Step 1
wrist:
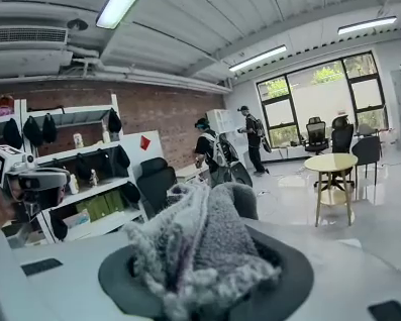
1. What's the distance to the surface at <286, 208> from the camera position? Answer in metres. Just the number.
2.11
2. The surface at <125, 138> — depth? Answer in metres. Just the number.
1.79
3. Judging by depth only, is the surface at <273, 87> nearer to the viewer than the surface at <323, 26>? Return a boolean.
false
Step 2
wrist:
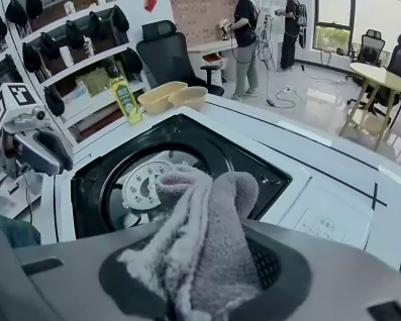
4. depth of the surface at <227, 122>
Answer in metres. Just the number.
0.38
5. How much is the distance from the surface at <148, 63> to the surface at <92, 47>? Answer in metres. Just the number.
0.62
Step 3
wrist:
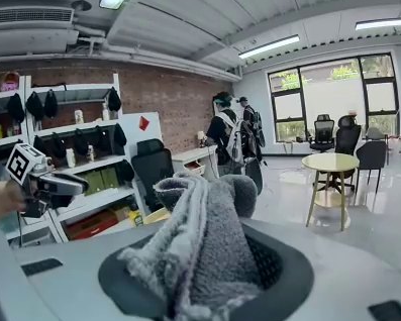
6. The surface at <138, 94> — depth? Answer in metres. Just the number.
2.53
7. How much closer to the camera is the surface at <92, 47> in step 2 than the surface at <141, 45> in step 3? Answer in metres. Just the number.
1.26
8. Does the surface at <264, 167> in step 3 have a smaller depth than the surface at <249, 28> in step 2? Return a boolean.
false
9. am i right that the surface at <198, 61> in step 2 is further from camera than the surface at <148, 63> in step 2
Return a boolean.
true
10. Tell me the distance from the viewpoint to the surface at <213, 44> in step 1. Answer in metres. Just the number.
2.39
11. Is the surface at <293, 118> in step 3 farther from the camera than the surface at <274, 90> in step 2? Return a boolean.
true
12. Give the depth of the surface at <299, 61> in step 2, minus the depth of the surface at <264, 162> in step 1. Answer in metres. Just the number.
-1.57
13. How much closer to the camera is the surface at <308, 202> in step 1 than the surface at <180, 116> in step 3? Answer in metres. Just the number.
1.23
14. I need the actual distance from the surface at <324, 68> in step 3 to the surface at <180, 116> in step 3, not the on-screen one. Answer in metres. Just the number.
4.15
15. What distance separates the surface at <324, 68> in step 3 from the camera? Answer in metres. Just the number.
3.01
